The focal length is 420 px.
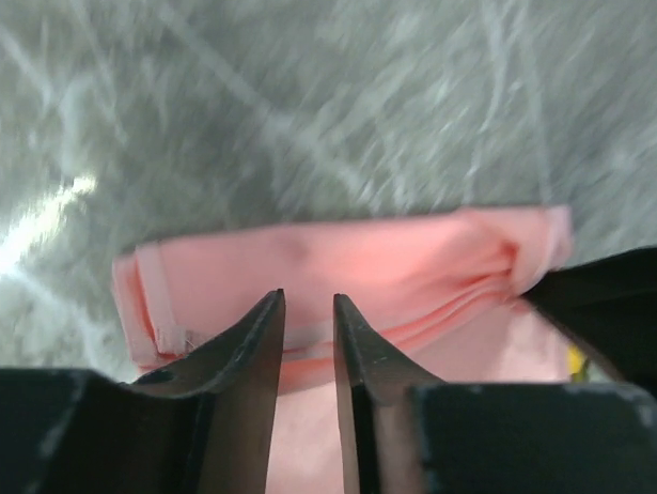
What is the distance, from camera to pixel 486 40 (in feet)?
0.70

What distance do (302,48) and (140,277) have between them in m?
0.12

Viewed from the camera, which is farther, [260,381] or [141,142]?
[141,142]

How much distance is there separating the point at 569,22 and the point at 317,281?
0.667ft

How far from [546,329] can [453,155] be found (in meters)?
0.14

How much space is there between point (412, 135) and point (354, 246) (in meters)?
0.06

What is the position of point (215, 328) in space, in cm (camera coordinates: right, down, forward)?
(-4.9, 3.5, 18.0)

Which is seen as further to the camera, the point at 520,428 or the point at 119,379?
the point at 119,379

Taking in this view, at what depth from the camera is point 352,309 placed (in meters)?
0.12

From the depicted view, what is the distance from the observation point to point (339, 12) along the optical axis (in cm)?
17.9

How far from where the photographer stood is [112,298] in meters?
0.17

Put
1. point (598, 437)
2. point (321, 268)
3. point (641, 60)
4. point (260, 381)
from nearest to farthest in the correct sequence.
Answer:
point (598, 437) → point (260, 381) → point (321, 268) → point (641, 60)

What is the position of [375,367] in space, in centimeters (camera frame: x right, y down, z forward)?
(0.9, 2.4, 8.2)

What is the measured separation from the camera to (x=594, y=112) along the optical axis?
0.847ft

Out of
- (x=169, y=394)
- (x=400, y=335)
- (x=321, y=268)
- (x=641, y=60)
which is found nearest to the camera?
(x=169, y=394)

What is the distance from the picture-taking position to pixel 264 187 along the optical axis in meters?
0.18

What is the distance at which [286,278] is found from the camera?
189 millimetres

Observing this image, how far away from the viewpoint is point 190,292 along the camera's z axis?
173 mm

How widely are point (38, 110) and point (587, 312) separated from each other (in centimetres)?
25.2

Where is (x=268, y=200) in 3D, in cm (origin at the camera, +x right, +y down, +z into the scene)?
(-2.6, -2.0, 18.4)

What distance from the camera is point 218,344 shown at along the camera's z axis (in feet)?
0.31

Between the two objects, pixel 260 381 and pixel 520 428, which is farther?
pixel 260 381

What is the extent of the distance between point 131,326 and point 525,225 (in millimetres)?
205
